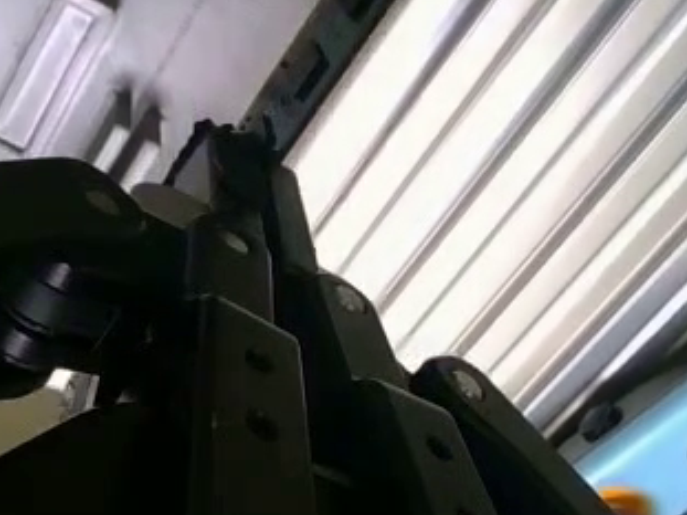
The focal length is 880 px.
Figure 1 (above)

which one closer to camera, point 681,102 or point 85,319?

Point 85,319

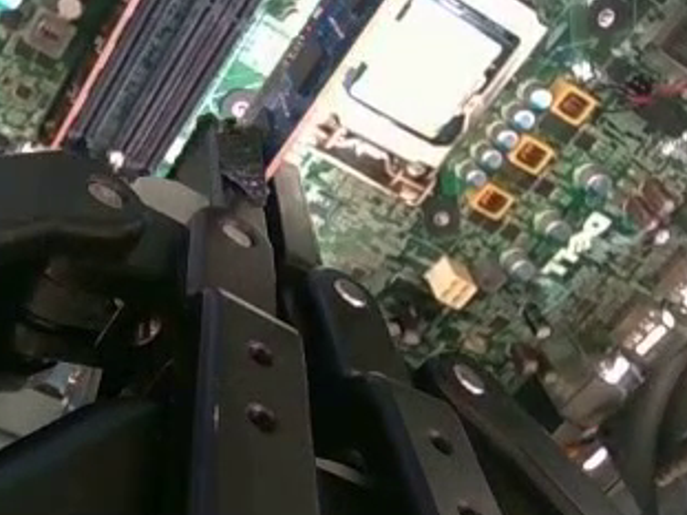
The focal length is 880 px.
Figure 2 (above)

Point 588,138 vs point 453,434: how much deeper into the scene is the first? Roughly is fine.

About 18 centimetres

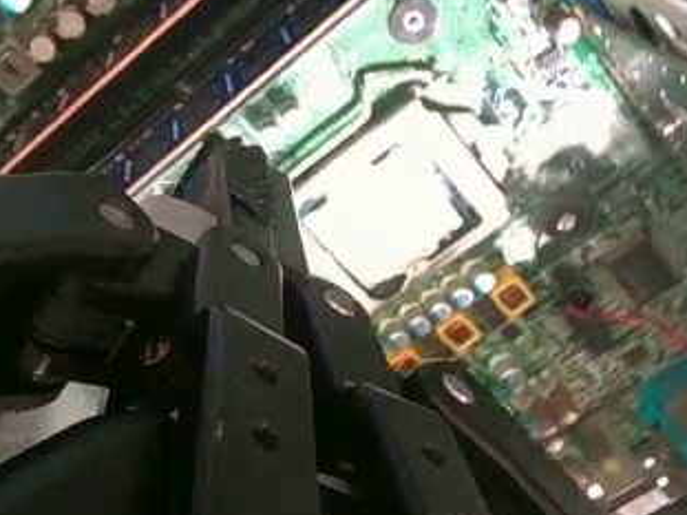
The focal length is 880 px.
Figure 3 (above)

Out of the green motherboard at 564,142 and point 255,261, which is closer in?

Point 255,261

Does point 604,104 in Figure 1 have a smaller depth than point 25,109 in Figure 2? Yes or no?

No

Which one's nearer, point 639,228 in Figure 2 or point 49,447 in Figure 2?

Point 49,447 in Figure 2

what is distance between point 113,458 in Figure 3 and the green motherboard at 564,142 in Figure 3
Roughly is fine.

About 19 centimetres

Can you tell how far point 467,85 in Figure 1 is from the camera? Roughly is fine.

About 29 centimetres

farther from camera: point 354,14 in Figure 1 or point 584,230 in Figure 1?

Point 584,230 in Figure 1

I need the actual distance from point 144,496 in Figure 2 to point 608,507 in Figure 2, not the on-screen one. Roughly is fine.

About 6 centimetres

